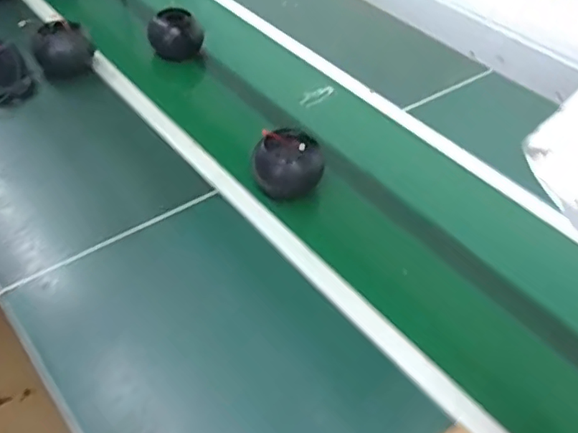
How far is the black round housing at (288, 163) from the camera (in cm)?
103.1
